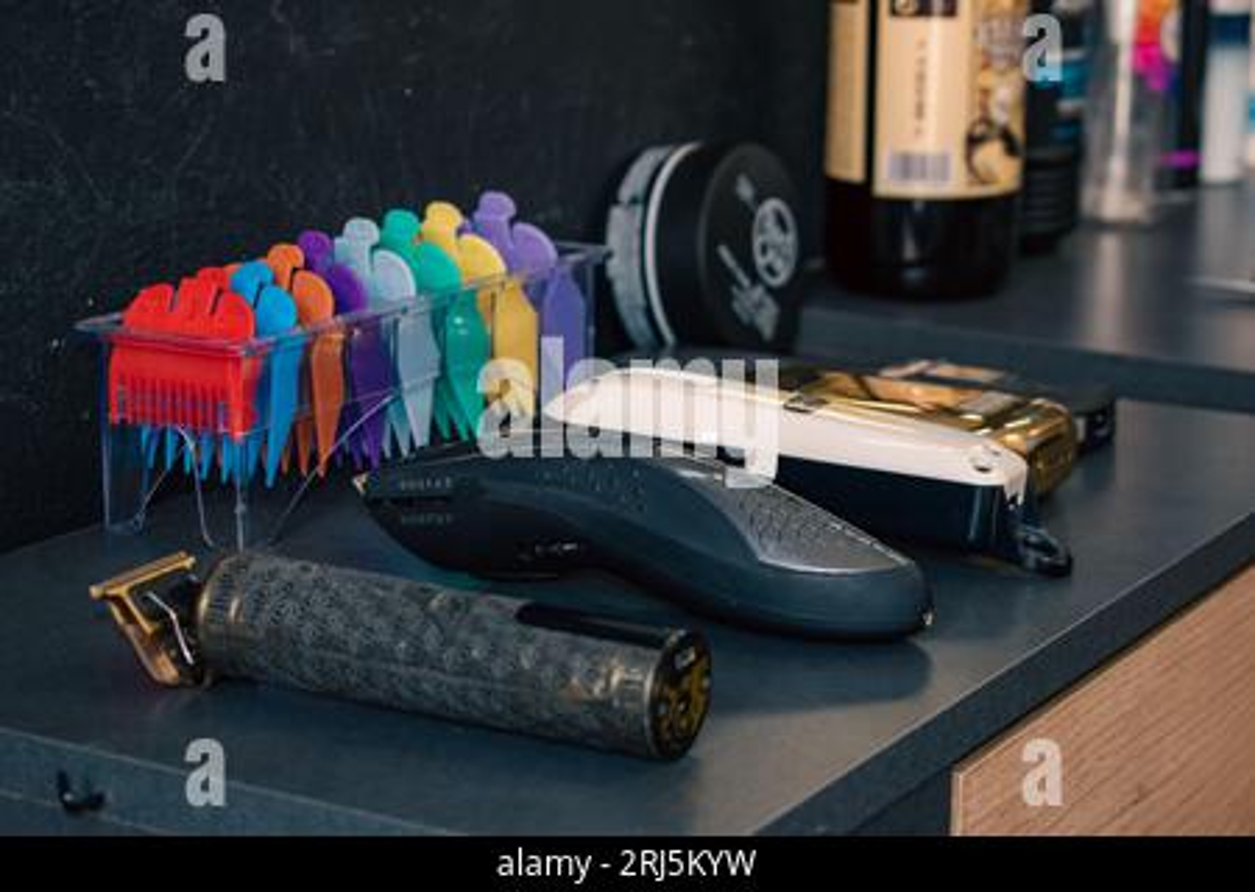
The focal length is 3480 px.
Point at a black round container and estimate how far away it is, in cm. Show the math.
Position in the image: (706, 249)
Opposite edges: (695, 143), (718, 344)
Span in pixels = sqrt((718 - 695)^2 + (344 - 143)^2) = 202 px
Real span: about 7.2 cm
Depth = focal length * real span / span in pixels = 3480 * 7.2 / 202 = 124.0 cm
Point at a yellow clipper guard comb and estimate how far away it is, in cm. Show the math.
Position in the image: (506, 321)
Opposite edges: (475, 235), (534, 413)
Span in pixels = sqrt((534 - 475)^2 + (413 - 235)^2) = 188 px
Real span: about 6.0 cm
Depth = focal length * real span / span in pixels = 3480 * 6.0 / 188 = 111.1 cm
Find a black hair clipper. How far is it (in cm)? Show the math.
Position in the image: (416, 648)
Opposite edges: (93, 592), (706, 698)
Span in pixels = sqrt((706 - 93)^2 + (698 - 592)^2) = 622 px
Real span: about 16.0 cm
Depth = focal length * real span / span in pixels = 3480 * 16.0 / 622 = 89.5 cm
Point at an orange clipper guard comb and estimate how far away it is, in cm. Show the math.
Position in the image: (322, 358)
Opposite edges: (297, 246), (324, 472)
Span in pixels = sqrt((324 - 297)^2 + (472 - 246)^2) = 228 px
Real span: about 6.8 cm
Depth = focal length * real span / span in pixels = 3480 * 6.8 / 228 = 103.8 cm
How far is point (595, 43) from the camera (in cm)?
125.5
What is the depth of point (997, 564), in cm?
101.5
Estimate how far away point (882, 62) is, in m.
1.308
